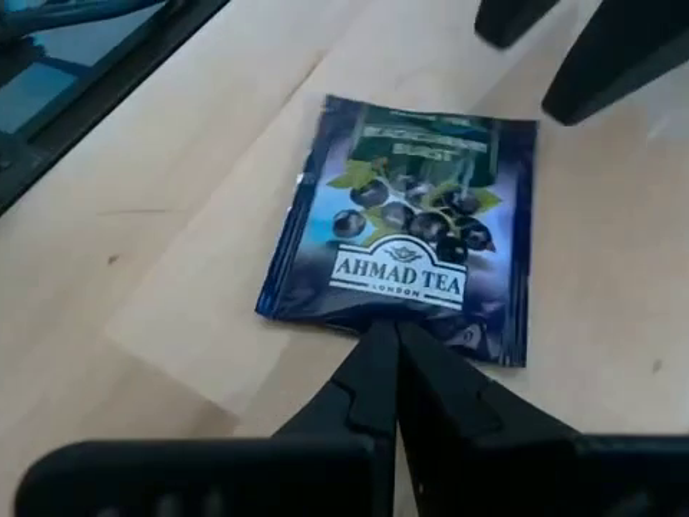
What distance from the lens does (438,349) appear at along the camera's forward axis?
0.286 ft

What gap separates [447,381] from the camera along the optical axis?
73 millimetres

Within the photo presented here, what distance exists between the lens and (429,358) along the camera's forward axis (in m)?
0.083

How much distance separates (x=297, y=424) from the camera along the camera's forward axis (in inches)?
2.40

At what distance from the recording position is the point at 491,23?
122mm

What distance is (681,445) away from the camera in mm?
34

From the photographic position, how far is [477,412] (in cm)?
6.3

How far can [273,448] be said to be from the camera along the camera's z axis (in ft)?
0.114

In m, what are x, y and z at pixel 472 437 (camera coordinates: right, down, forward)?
(0.016, 0.022, 0.057)

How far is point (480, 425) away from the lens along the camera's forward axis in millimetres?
60

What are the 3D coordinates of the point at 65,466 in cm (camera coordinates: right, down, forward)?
(-2.1, 1.6, 3.5)
